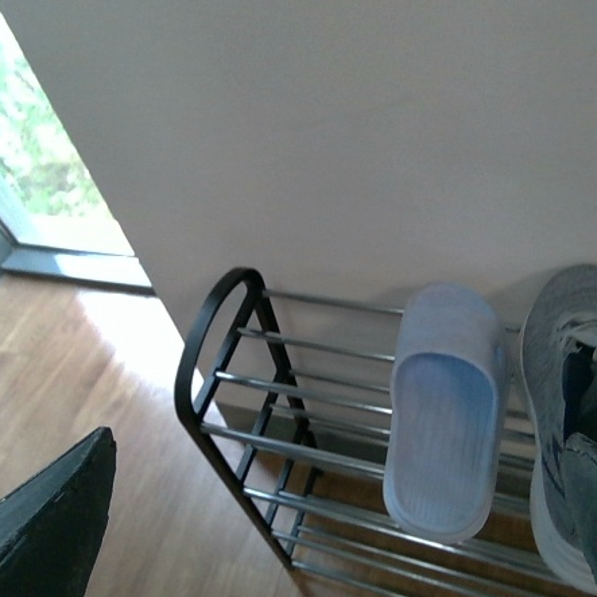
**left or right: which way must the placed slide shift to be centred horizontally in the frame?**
left

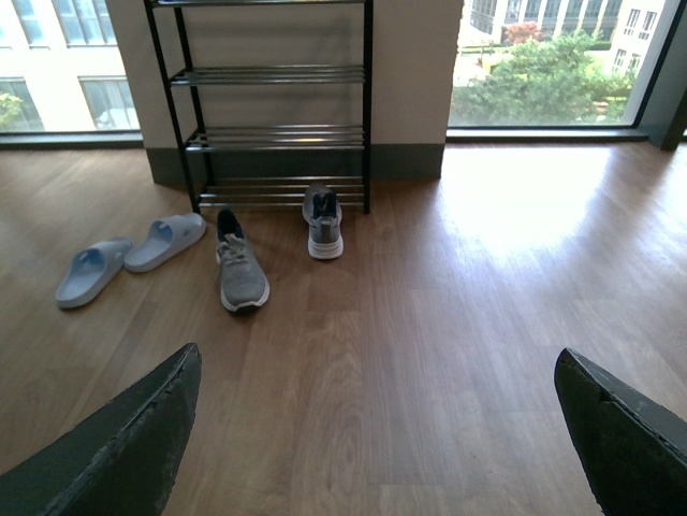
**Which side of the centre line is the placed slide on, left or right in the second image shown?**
left

